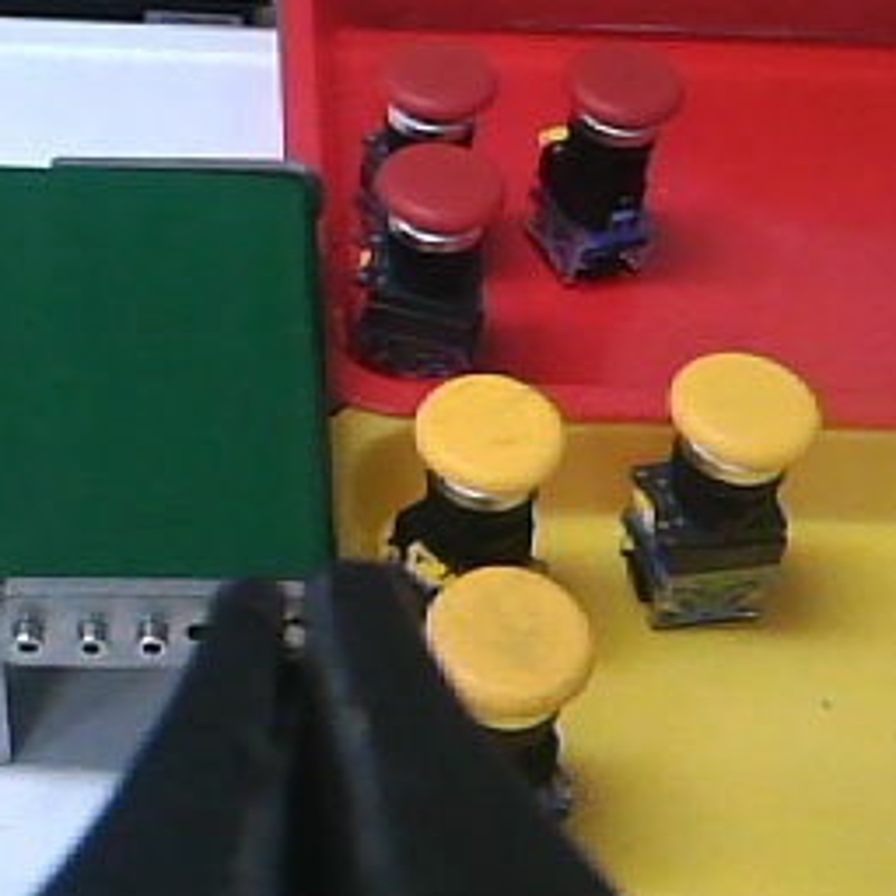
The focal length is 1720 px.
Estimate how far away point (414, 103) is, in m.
0.527
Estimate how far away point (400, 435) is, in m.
0.489
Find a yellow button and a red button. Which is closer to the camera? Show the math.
Yellow button: pixel (488, 432), depth ≈ 42.6 cm
Red button: pixel (432, 187), depth ≈ 49.5 cm
Compare the depths: 42.6 < 49.5
Closer to the camera: yellow button
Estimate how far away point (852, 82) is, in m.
0.673
